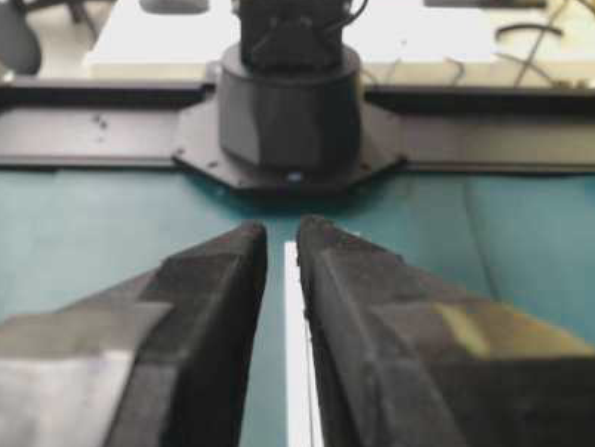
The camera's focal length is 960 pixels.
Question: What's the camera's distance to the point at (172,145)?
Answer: 85.9 centimetres.

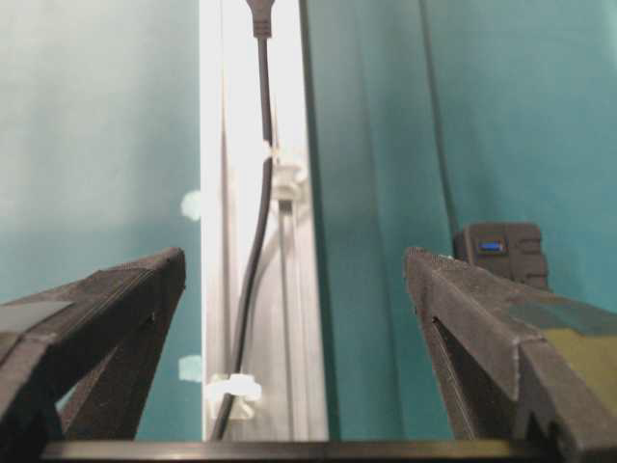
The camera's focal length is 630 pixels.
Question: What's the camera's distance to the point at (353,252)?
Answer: 36.0 centimetres.

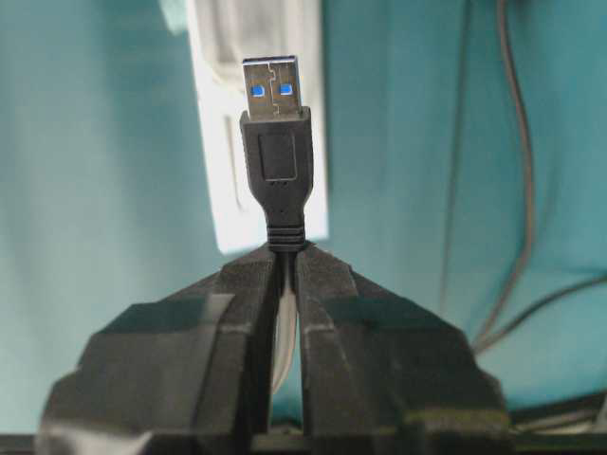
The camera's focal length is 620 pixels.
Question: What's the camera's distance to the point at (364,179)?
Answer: 36.0 centimetres.

